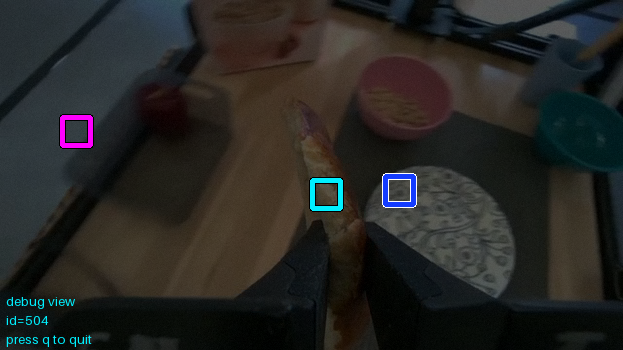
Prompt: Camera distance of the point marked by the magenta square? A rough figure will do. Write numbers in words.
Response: One thousand four hundred forty-one millimetres.

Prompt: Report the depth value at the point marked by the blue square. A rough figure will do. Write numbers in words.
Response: Four hundred seventy-three millimetres.

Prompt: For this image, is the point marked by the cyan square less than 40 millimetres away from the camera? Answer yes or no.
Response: No.

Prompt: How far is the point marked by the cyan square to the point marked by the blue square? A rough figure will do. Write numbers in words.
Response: Three hundred ninety-four millimetres.

